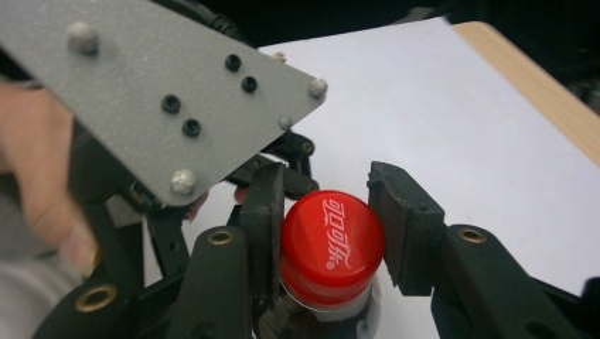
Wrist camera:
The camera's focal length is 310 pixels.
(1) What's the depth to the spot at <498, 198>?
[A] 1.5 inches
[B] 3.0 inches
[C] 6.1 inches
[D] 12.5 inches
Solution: D
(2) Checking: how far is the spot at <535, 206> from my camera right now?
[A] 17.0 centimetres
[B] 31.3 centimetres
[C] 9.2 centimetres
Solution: B
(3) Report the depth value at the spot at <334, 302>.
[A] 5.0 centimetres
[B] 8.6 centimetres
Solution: B
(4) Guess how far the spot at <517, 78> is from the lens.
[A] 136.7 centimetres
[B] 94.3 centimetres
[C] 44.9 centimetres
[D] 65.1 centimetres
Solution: C
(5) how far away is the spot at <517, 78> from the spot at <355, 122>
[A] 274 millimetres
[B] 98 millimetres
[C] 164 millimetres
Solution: A
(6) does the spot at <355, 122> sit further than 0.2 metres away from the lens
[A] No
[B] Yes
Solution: B
